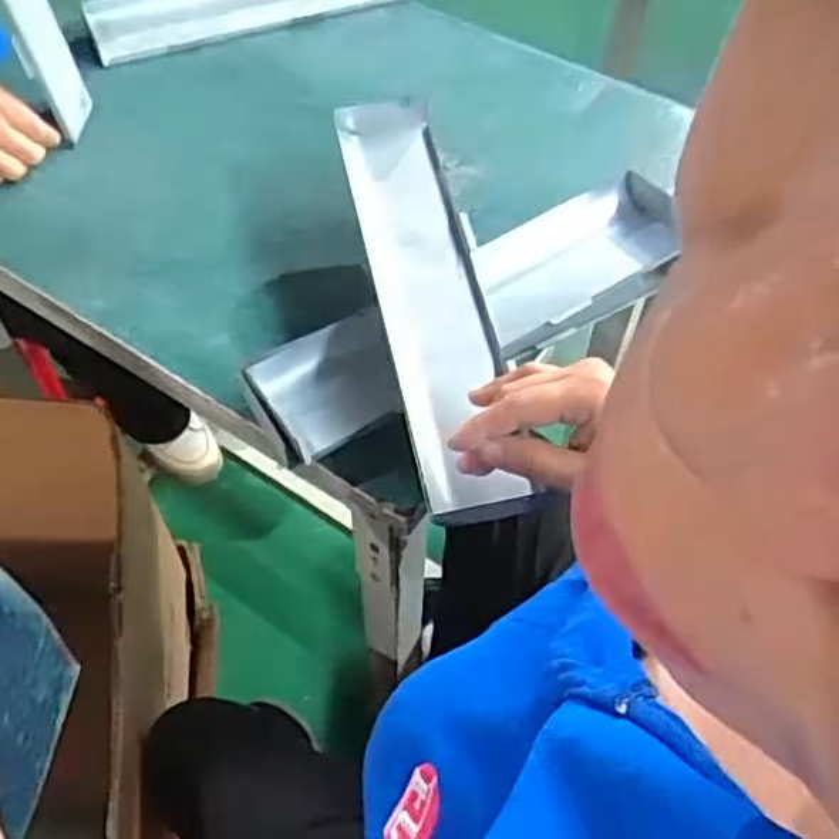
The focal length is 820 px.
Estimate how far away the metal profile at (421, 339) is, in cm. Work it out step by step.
Opposite edges: (383, 102), (486, 521)
Real span ~ 29.8 cm
Span in the image = sqrt((486 - 383)**2 + (521 - 102)**2) = 431 px
Distance = focal length * real span / span in the image = 820 * 29.8 / 431 = 56.7 cm
